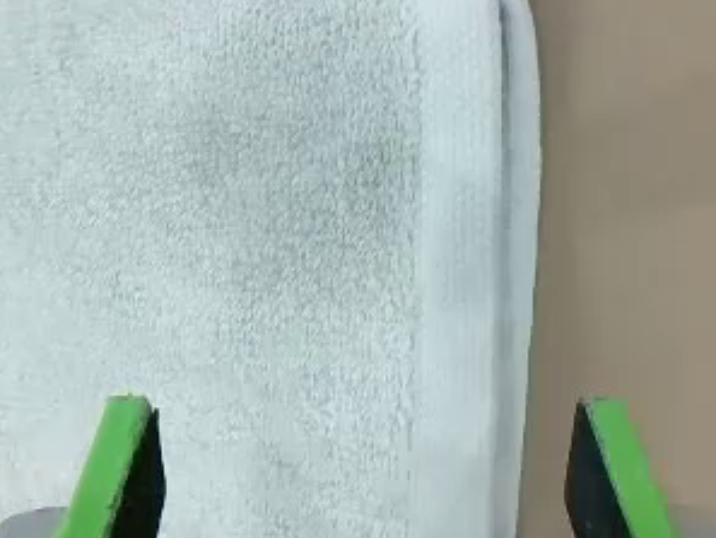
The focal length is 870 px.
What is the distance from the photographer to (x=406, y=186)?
0.185 m

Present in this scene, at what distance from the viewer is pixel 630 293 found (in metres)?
0.184

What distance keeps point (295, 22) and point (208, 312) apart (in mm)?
70

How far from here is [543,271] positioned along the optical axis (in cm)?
18.7

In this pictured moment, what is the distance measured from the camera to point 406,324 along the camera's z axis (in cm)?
19.6

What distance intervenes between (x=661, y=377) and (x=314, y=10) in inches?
4.38

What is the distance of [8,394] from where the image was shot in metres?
0.224

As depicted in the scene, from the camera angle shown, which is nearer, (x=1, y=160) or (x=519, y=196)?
(x=519, y=196)

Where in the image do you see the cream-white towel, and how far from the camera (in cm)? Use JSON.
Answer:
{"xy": [25, 199], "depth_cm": 20.4}

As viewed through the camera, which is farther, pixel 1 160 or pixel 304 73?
pixel 1 160

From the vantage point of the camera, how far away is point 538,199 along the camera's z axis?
0.182 meters

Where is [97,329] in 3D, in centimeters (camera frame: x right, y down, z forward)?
(-6.5, 1.6, 21.1)

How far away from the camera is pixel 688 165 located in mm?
174

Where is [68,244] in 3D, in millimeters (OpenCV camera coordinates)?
(-71, -5, 206)

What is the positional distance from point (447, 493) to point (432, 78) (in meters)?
0.099

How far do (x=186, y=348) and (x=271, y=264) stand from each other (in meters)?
0.032

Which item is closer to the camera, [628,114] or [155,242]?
[628,114]

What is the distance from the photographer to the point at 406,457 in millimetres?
206
